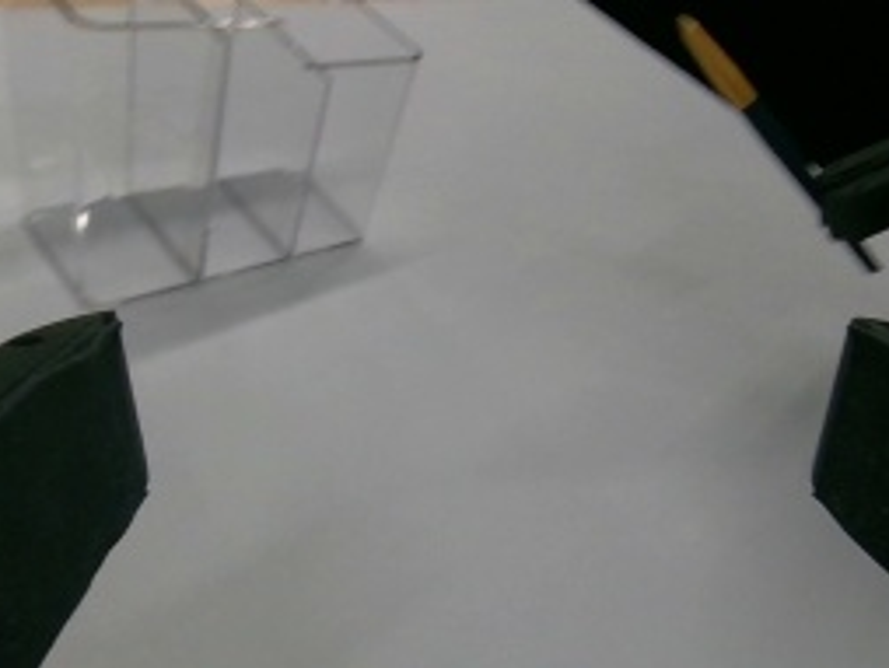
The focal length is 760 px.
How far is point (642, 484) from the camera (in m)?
0.296
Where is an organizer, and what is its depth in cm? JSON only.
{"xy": [208, 113], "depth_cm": 23.3}
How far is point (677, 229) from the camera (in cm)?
44.6
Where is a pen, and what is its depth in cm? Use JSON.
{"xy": [733, 89], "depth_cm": 25.8}
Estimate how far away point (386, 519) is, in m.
0.247
